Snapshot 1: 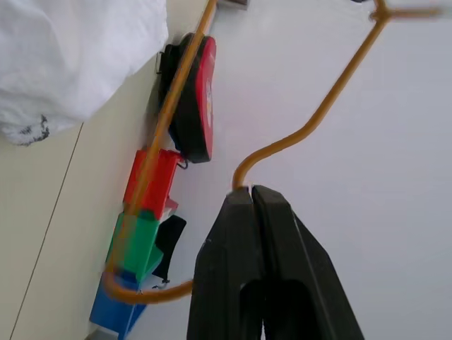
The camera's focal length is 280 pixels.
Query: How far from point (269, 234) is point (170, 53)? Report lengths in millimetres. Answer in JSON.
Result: {"result_mm": 448}
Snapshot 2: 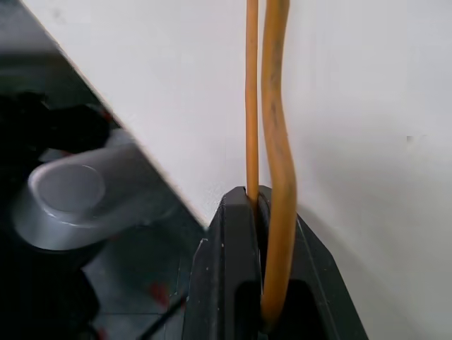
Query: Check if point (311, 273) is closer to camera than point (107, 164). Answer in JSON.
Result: {"result": true}
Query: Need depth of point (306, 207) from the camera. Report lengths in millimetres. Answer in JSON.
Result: {"result_mm": 96}
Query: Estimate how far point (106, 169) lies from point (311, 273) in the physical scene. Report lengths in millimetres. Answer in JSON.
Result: {"result_mm": 311}
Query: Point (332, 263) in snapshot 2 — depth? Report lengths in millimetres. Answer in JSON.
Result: {"result_mm": 65}
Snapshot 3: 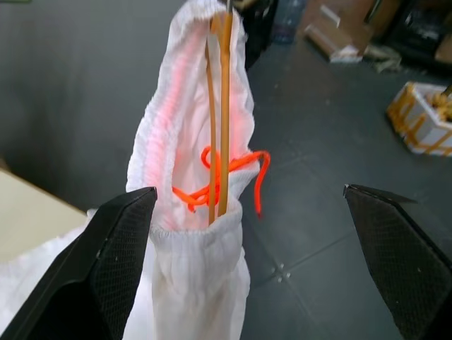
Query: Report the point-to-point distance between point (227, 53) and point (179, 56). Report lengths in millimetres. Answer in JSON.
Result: {"result_mm": 28}
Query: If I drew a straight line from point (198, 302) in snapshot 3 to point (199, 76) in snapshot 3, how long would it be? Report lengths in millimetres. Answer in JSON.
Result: {"result_mm": 110}
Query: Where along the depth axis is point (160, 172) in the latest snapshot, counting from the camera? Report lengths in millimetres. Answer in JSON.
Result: {"result_mm": 125}
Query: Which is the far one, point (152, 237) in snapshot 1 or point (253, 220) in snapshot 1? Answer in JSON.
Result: {"result": "point (152, 237) in snapshot 1"}
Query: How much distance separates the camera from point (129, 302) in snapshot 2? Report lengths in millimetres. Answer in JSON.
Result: {"result_mm": 861}
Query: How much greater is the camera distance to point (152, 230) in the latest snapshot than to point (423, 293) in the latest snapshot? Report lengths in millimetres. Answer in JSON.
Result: {"result_mm": 33}
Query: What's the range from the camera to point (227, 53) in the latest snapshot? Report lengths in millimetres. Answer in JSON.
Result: {"result_mm": 127}
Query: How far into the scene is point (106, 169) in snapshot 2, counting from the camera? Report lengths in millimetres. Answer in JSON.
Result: {"result_mm": 329}
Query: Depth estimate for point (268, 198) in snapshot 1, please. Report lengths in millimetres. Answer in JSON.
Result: {"result_mm": 78}
